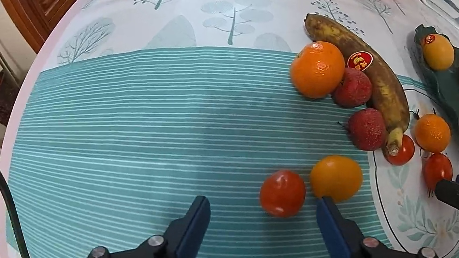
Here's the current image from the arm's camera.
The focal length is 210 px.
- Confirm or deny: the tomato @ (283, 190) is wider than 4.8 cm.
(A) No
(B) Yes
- A
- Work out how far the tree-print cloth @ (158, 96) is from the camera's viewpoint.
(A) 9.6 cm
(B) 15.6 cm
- B
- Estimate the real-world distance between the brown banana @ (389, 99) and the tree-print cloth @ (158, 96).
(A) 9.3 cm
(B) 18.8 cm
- B
